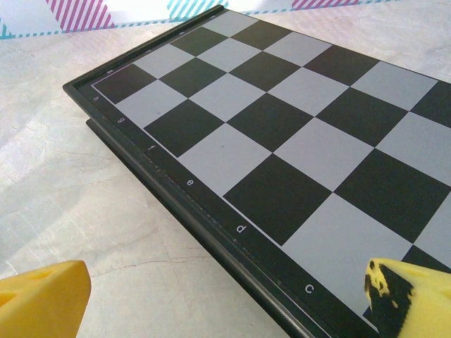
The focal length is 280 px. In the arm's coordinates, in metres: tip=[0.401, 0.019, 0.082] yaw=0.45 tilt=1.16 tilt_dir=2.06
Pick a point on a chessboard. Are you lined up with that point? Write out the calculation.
Chessboard: at (282, 120)
Where the gripper would land if lowered vertically: (239, 320)
Error right in the image: about 0.035 m
Error up in the image: about 0.104 m
Image right, in the arm's axes = (cos(yaw), sin(yaw)) = (cos(0.45), sin(0.45)) = (0.900, 0.435)
Image up, in the arm's axes = (-sin(yaw), cos(yaw)) = (-0.435, 0.900)
Move = error right * image right + error up * image up = 0.035 * (0.900, 0.435) + 0.104 * (-0.435, 0.900) = (-0.014, 0.109) m
Target = tip + move = (0.401, 0.019) + (-0.014, 0.109) = (0.387, 0.128) m
Length of the move = sqrt((-0.014)^2 + 0.109^2) = 0.110 m
Lined up (within 0.02 m)? 0.110 >= 0.02, so no
